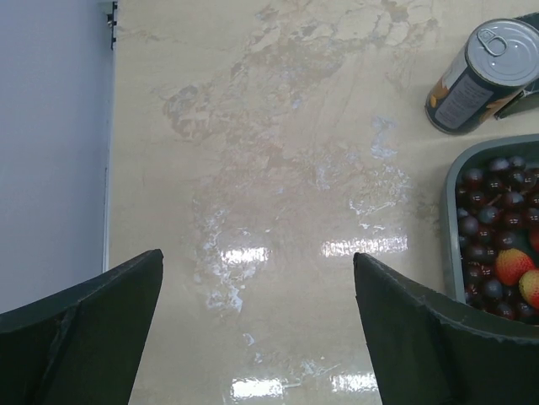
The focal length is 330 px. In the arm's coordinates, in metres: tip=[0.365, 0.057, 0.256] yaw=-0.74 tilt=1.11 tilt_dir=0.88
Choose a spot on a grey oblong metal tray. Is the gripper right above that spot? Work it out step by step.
Grey oblong metal tray: pixel (525, 145)
Going straight down, the gripper lands at: (284, 280)
Error right in the picture ≈ 0.257 m
Error up in the picture ≈ 0.133 m
Picture right, in the arm's axes = (cos(yaw), sin(yaw)) = (cos(-0.74), sin(-0.74)) = (0.738, -0.674)
Picture up, in the arm's axes = (-sin(yaw), cos(yaw)) = (0.674, 0.738)
Move = error right × picture right + error up × picture up = 0.257 × (0.738, -0.674) + 0.133 × (0.674, 0.738) = (0.279, -0.075) m
Goal = tip + move = (0.365, 0.057) + (0.279, -0.075) = (0.644, -0.018) m
Length of the move = √(0.279² + (-0.075)²) = 0.289 m
Lined up (within 0.02 m)? 0.289 ≥ 0.02, so no
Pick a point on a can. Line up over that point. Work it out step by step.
Can: pixel (497, 62)
Going straight down, the gripper lands at: (284, 280)
Error right in the picture ≈ 0.211 m
Error up in the picture ≈ 0.196 m
Picture right, in the arm's axes = (cos(yaw), sin(yaw)) = (cos(-0.74), sin(-0.74)) = (0.738, -0.674)
Picture up, in the arm's axes = (-sin(yaw), cos(yaw)) = (0.674, 0.738)
Move = error right × picture right + error up × picture up = 0.211 × (0.738, -0.674) + 0.196 × (0.674, 0.738) = (0.288, 0.002) m
Goal = tip + move = (0.365, 0.057) + (0.288, 0.002) = (0.653, 0.059) m
Length of the move = √(0.288² + 0.002²) = 0.288 m
Lined up before moving (within 0.02 m)? 0.288 ≥ 0.02, so no
